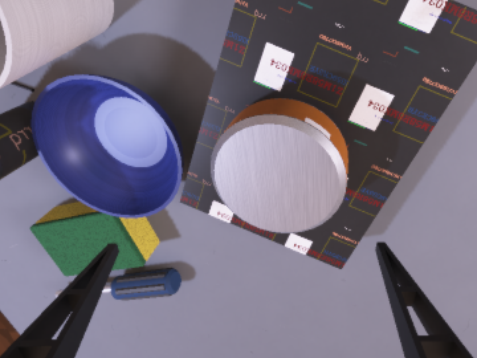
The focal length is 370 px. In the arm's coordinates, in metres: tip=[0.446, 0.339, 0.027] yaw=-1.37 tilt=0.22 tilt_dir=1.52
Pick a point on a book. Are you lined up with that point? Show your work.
Book: pixel (338, 66)
Where the gripper would land: (282, 157)
Error right in the image: about 0.027 m
Error up in the image: about 0.047 m
Image right, in the arm's axes = (cos(yaw), sin(yaw)) = (cos(-1.37), sin(-1.37)) = (0.199, -0.980)
Image up, in the arm's axes = (-sin(yaw), cos(yaw)) = (0.980, 0.199)
Move = error right * image right + error up * image up = 0.027 * (0.199, -0.980) + 0.047 * (0.980, 0.199) = (0.051, -0.017) m
Goal = tip + move = (0.446, 0.339) + (0.051, -0.017) = (0.497, 0.322) m
Distance to move = sqrt(0.051^2 + (-0.017)^2) = 0.054 m
Lined up (within 0.02 m)? 0.054 >= 0.02, so no
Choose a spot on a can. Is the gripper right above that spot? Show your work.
Can: pixel (281, 166)
Where the gripper would land: (282, 157)
Error right in the image: about 0.000 m
Error up in the image: about -0.005 m
Image right, in the arm's axes = (cos(yaw), sin(yaw)) = (cos(-1.37), sin(-1.37)) = (0.199, -0.980)
Image up, in the arm's axes = (-sin(yaw), cos(yaw)) = (0.980, 0.199)
Move = error right * image right + error up * image up = 0.000 * (0.199, -0.980) + (-0.005) * (0.980, 0.199) = (-0.005, -0.001) m
Goal = tip + move = (0.446, 0.339) + (-0.005, -0.001) = (0.441, 0.338) m
Distance to move = sqrt((-0.005)^2 + (-0.001)^2) = 0.005 m
Lined up (within 0.02 m)? 0.005 < 0.02, so yes
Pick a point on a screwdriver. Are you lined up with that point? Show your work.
Screwdriver: pixel (143, 284)
Where the gripper would land: (282, 157)
Error right in the image: about -0.147 m
Error up in the image: about -0.190 m
Image right, in the arm's axes = (cos(yaw), sin(yaw)) = (cos(-1.37), sin(-1.37)) = (0.199, -0.980)
Image up, in the arm's axes = (-sin(yaw), cos(yaw)) = (0.980, 0.199)
Move = error right * image right + error up * image up = -0.147 * (0.199, -0.980) + (-0.190) * (0.980, 0.199) = (-0.215, 0.106) m
Goal = tip + move = (0.446, 0.339) + (-0.215, 0.106) = (0.231, 0.445) m
Distance to move = sqrt((-0.215)^2 + 0.106^2) = 0.240 m
Lined up (within 0.02 m)? 0.240 >= 0.02, so no
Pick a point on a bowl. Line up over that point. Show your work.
Bowl: pixel (107, 145)
Where the gripper would land: (282, 157)
Error right in the image: about -0.165 m
Error up in the image: about -0.044 m (as if seen from straight overhead; perspective puts the point's pixel above the landing spot)
Image right, in the arm's axes = (cos(yaw), sin(yaw)) = (cos(-1.37), sin(-1.37)) = (0.199, -0.980)
Image up, in the arm's axes = (-sin(yaw), cos(yaw)) = (0.980, 0.199)
Move = error right * image right + error up * image up = -0.165 * (0.199, -0.980) + (-0.044) * (0.980, 0.199) = (-0.076, 0.153) m
Goal = tip + move = (0.446, 0.339) + (-0.076, 0.153) = (0.370, 0.492) m
Distance to move = sqrt((-0.076)^2 + 0.153^2) = 0.171 m
Lined up before moving (within 0.02 m)? 0.171 >= 0.02, so no
